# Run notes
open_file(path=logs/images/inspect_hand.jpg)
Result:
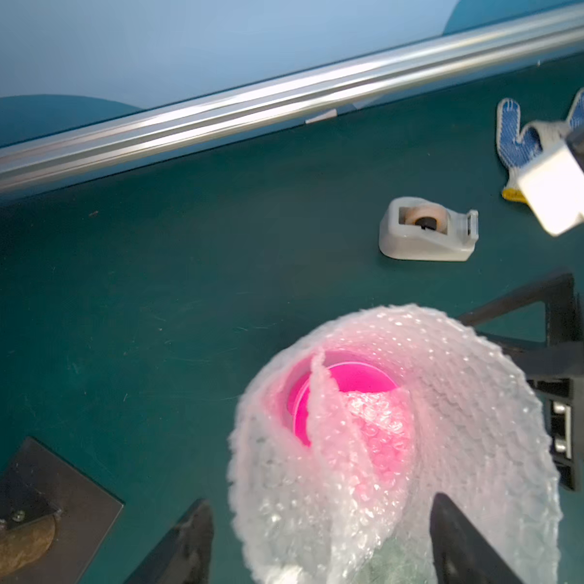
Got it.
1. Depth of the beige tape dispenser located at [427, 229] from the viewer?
About 38.8 cm from the camera.
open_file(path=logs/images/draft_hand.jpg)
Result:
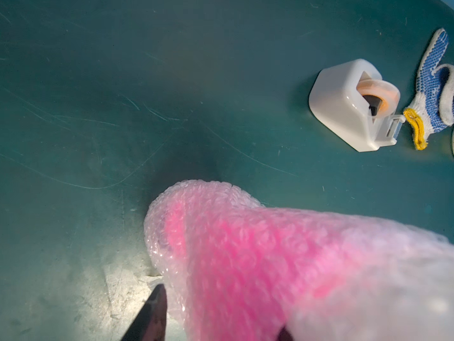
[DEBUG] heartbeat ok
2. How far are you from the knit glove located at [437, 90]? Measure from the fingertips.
44.5 cm in a straight line.
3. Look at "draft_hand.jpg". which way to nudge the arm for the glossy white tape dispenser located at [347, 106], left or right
Should be right.
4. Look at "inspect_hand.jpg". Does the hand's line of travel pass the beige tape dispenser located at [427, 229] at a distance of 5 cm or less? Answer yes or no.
No
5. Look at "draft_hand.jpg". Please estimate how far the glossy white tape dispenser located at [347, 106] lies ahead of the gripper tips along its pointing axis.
15.3 cm or so.
